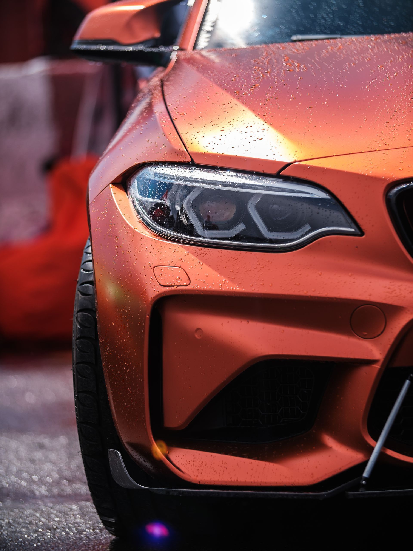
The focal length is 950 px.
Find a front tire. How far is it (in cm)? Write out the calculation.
Pixel: (99, 416)
Edges: (88, 240), (119, 535)
Size in the image = √((119 − 88)² + (535 − 240)²) = 297 px
Physical size ≈ 57.6 cm
Depth = focal length × physical size ÷ size in the image = 950 × 57.6 ÷ 297 = 184.2 cm
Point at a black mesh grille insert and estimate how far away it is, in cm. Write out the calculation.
Pixel: (264, 403)
Edges: (181, 434), (327, 377)
Size in the image = √((327 − 181)² + (434 − 377)²) = 157 px
Physical size ≈ 28.5 cm
Depth = focal length × physical size ÷ size in the image = 950 × 28.5 ÷ 157 = 172.5 cm
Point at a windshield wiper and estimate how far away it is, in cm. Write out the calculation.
Pixel: (314, 37)
Edges: (291, 38), (343, 36)
Size in the image = √((343 − 291)² + (38 − 36)²) = 52 px
Physical size ≈ 12.9 cm
Depth = focal length × physical size ÷ size in the image = 950 × 12.9 ÷ 52 = 235.7 cm
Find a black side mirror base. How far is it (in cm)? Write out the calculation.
Pixel: (123, 52)
Edges: (70, 48), (177, 49)
Size in the image = √((177 − 70)² + (49 − 48)²) = 107 px
Physical size ≈ 26.4 cm
Depth = focal length × physical size ÷ size in the image = 950 × 26.4 ÷ 107 = 234.4 cm
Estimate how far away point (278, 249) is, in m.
1.659
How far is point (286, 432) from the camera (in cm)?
171.5
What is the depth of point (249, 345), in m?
1.635
